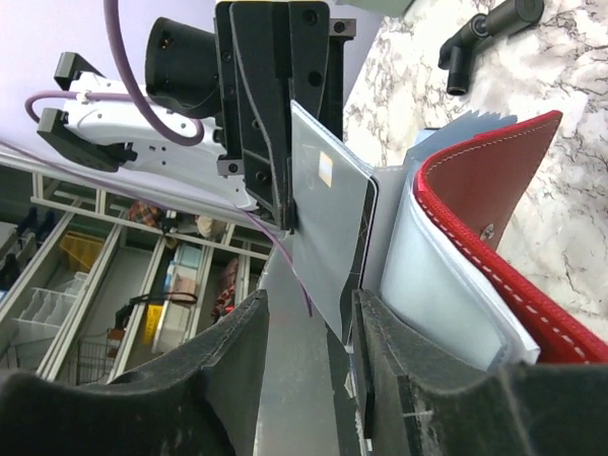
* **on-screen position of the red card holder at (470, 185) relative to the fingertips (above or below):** above
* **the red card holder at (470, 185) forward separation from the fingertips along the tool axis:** 3.5 centimeters
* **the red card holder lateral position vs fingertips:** right by 6.1 centimeters
